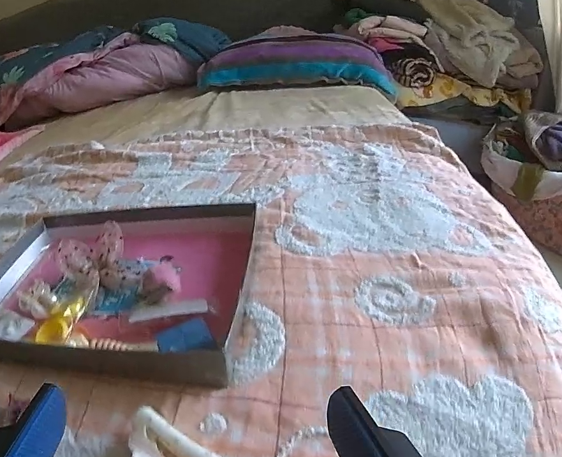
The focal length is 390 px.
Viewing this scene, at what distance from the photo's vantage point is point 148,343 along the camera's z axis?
0.31m

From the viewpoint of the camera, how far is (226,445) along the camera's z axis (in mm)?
236

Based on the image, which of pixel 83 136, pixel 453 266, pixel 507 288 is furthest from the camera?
pixel 83 136

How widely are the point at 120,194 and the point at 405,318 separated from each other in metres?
0.47

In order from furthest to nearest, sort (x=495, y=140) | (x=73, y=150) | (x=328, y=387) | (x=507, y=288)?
(x=495, y=140) → (x=73, y=150) → (x=507, y=288) → (x=328, y=387)

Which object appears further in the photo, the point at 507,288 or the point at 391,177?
the point at 391,177

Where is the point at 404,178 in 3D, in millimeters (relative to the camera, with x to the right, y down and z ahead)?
(194, -81, 589)

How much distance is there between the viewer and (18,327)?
1.019 feet

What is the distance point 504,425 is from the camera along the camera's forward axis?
0.781 ft

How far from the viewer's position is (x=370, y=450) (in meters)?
0.08

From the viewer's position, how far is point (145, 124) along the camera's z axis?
38.11 inches

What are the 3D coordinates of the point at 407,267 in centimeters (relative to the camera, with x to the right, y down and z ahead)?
(13.4, 3.7, 39.6)

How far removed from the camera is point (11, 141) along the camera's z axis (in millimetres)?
1052

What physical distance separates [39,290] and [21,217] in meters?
0.28

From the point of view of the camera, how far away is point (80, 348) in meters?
0.26

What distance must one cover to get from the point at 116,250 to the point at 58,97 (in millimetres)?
1169

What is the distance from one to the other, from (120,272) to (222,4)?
189.5 cm

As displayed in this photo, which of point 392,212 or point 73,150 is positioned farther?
point 73,150

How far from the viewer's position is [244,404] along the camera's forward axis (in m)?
0.26

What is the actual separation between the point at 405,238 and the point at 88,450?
0.38m

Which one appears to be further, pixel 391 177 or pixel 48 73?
pixel 48 73

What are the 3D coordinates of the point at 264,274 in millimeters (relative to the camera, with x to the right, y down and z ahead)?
(-17, 46, 393)

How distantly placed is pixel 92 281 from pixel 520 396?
411mm
